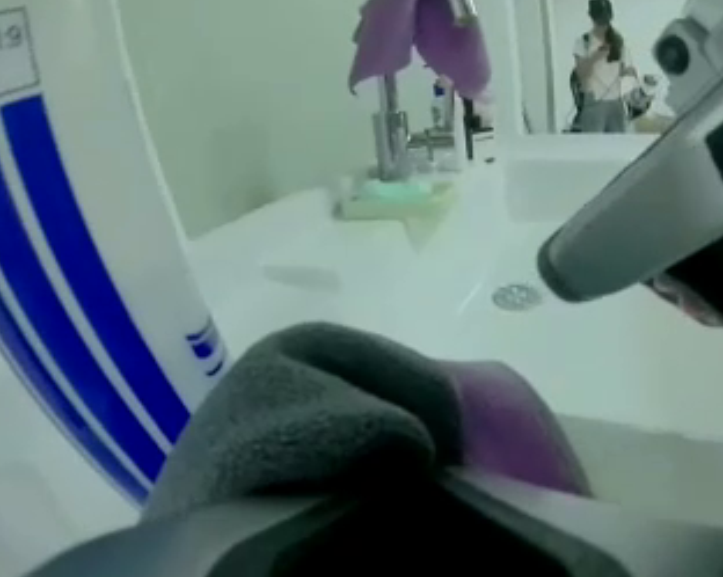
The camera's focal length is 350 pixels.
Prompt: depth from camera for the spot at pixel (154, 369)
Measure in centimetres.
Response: Roughly 8.5cm.

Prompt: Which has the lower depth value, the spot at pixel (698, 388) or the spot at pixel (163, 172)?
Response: The spot at pixel (698, 388).

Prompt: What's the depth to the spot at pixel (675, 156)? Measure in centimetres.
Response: Roughly 6.5cm.

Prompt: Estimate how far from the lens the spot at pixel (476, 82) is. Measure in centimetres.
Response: Roughly 31.2cm.

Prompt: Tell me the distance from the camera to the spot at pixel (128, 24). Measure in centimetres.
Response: Roughly 34.1cm.

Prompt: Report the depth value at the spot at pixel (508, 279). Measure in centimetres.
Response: Roughly 46.9cm.

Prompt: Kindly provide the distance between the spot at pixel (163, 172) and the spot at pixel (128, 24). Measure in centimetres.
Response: Roughly 19.5cm.

